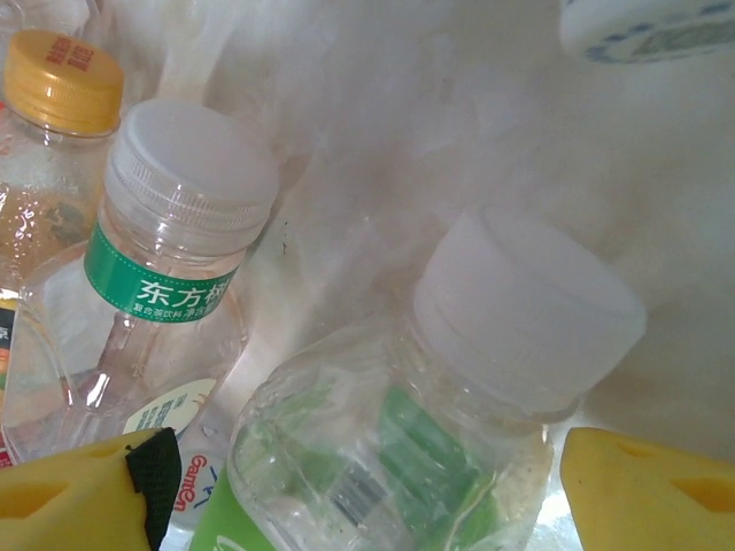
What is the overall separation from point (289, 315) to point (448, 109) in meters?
0.082

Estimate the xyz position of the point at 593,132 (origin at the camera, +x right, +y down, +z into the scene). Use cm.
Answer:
(4.4, -2.9, 8.8)

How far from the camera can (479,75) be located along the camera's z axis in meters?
0.098

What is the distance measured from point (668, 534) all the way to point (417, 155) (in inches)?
3.45

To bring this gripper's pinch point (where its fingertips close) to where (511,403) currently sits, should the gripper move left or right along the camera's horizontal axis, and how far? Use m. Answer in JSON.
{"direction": "right", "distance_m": 0.020}

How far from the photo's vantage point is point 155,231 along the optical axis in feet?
0.350

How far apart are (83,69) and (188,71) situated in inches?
1.30

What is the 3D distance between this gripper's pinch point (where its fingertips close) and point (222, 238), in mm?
62

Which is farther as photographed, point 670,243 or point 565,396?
point 670,243

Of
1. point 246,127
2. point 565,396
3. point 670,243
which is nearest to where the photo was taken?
point 565,396

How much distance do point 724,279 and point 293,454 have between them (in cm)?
8.4

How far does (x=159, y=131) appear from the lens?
103mm

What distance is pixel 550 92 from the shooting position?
0.091 metres

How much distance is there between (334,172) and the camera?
12.7 centimetres

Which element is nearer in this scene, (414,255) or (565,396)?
(565,396)

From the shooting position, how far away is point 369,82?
115 millimetres

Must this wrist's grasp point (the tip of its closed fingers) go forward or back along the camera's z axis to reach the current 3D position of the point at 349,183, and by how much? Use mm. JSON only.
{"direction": "forward", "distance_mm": 32}

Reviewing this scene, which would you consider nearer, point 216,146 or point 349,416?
point 349,416

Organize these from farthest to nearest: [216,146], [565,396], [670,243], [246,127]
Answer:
[246,127] → [216,146] → [670,243] → [565,396]

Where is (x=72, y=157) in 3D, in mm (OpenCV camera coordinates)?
(-98, -41, 148)

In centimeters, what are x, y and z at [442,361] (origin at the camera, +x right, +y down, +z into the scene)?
(1.1, 1.2, 6.9)

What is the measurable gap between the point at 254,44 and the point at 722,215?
0.127 m

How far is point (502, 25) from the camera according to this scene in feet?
0.307

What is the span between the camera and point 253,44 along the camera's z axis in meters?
0.135

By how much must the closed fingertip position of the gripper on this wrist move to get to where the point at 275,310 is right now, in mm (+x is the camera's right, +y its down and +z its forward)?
(-32, -25, 61)

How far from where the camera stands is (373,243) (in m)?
0.125

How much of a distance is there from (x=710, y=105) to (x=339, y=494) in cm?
9.3
